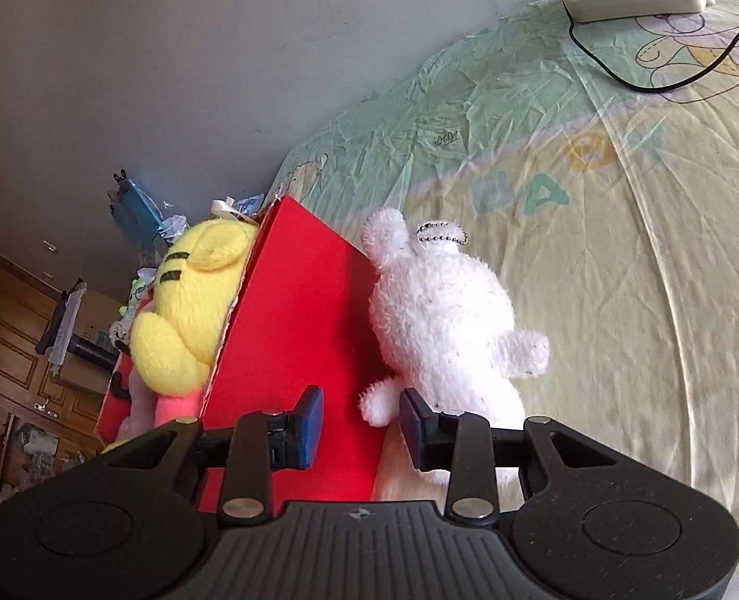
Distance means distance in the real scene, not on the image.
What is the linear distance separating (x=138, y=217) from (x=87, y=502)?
1067mm

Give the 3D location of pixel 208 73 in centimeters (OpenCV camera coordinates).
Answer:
(-28.8, -41.0, 57.7)

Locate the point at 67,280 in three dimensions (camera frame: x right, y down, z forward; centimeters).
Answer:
(-173.2, -10.9, 176.3)

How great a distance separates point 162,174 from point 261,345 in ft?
2.862

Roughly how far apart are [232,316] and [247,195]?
77.0cm

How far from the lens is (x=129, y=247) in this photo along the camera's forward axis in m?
1.217

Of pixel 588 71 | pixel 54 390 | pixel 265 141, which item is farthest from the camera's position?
pixel 54 390

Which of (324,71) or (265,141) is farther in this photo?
(265,141)

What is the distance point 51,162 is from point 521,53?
1260 mm

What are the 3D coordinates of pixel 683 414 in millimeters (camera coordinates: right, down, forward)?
(143, 52, 130)

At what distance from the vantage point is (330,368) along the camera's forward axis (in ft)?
0.737

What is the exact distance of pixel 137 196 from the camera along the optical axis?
858 millimetres

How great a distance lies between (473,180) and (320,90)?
41.9 cm

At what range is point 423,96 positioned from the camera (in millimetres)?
444

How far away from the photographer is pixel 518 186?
0.878 ft

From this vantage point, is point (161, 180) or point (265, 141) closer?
point (265, 141)

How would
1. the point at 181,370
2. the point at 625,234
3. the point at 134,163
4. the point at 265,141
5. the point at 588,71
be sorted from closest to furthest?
1. the point at 181,370
2. the point at 625,234
3. the point at 588,71
4. the point at 265,141
5. the point at 134,163

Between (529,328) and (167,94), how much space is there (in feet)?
2.520

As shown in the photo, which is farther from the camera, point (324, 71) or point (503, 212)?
point (324, 71)

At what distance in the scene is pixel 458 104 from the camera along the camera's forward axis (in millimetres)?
379

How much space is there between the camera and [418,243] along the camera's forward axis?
0.700ft

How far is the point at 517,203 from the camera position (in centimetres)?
26.1

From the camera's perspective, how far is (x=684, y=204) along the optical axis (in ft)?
0.547
